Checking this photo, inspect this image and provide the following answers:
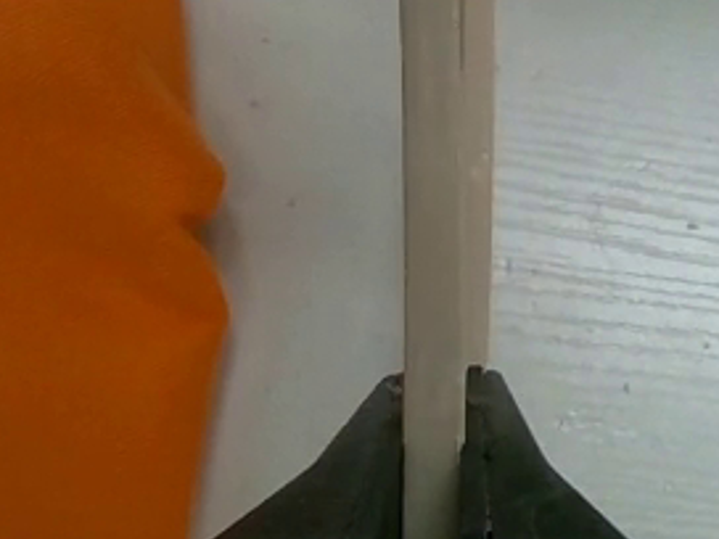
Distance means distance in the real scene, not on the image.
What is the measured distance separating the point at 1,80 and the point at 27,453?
7.9 cm

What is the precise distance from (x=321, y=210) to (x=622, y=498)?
9.9 cm

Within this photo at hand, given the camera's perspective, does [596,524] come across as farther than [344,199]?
No

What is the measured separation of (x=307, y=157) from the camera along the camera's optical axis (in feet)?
0.86

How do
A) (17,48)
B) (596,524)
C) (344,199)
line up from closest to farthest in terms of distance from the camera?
(596,524), (17,48), (344,199)

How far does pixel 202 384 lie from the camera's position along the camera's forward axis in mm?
237

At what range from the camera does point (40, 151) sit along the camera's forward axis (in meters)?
0.23

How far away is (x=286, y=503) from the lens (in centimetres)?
9.8

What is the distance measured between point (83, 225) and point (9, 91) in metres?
0.03

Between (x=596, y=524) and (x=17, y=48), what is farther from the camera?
(x=17, y=48)

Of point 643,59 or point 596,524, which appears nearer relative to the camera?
point 596,524

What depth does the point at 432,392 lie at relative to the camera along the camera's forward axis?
13.0 cm

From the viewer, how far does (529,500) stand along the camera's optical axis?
0.10 m

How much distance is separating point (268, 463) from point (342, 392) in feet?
0.08

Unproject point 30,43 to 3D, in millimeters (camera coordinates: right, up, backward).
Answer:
(-68, 47, -227)

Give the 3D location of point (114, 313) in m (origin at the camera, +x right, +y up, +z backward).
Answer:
(-0.052, -0.009, -0.233)

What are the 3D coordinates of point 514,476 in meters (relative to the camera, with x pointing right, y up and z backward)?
(0.015, -0.020, -0.102)

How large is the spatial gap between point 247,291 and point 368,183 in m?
0.04

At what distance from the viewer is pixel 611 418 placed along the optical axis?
0.23m

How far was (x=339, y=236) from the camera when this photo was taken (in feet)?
0.84

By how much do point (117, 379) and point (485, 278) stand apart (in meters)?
0.09

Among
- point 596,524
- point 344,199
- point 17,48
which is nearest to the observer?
point 596,524

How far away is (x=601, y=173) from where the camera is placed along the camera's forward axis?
0.25 metres
